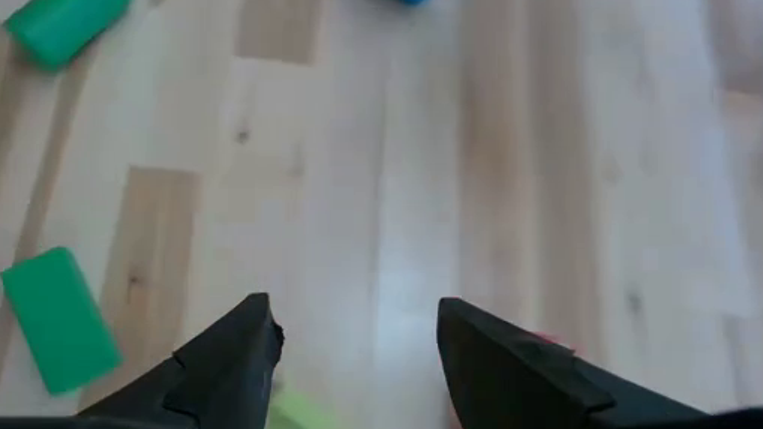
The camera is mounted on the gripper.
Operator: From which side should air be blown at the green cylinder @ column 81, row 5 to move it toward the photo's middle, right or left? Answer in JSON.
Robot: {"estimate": "left"}
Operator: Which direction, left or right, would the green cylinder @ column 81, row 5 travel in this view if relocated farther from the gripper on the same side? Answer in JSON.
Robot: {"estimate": "left"}
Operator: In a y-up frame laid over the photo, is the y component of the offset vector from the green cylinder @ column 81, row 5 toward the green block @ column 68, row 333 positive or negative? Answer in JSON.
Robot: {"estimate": "negative"}
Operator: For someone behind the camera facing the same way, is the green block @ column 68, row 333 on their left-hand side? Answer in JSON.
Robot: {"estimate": "yes"}
